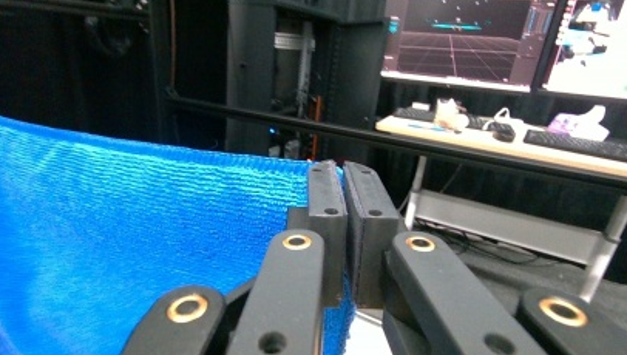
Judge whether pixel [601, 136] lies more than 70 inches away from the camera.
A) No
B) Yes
A) No

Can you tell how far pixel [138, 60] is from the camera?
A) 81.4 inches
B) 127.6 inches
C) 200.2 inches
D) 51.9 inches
D) 51.9 inches

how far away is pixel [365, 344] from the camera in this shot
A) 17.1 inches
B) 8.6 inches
A) 17.1 inches

